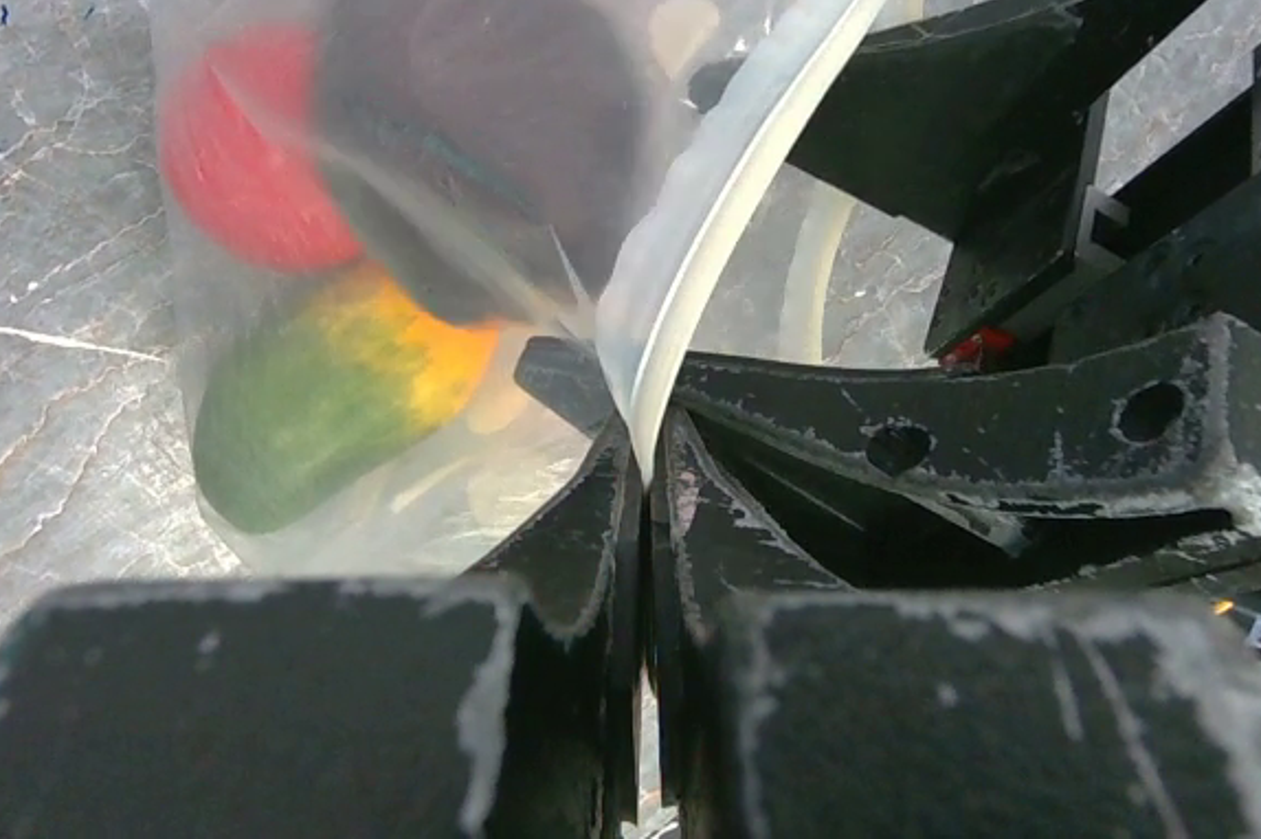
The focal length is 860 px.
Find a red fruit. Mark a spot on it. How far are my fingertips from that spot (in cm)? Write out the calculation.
Where the fingertips would meet: pixel (648, 421), depth ≈ 14.9 cm
Red fruit: pixel (236, 115), depth ≈ 30.9 cm
Ahead = object depth - fingertip depth = 30.9 - 14.9 = 16.0 cm
Right of the fingertips ≈ -15.2 cm
Down from the fingertips ≈ -9.0 cm
Distance = sqrt(ahead^2 + right^2 + down^2) = sqrt(16.0^2 + (-15.2)^2 + (-9.0)^2) = 23.8 cm
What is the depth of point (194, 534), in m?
0.32
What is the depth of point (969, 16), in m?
0.18
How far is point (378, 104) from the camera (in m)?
0.32
